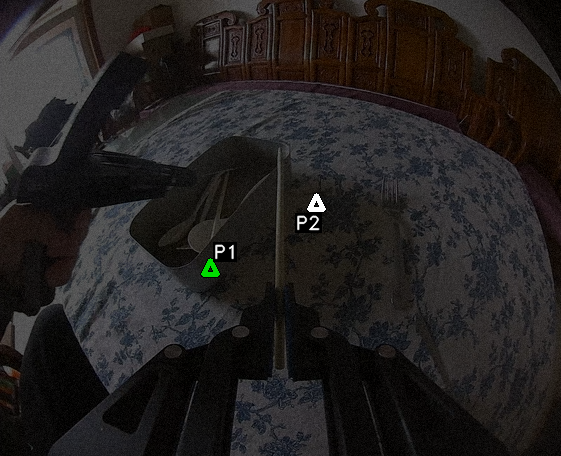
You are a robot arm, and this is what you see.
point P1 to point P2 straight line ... 15 centimetres
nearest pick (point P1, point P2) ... point P1
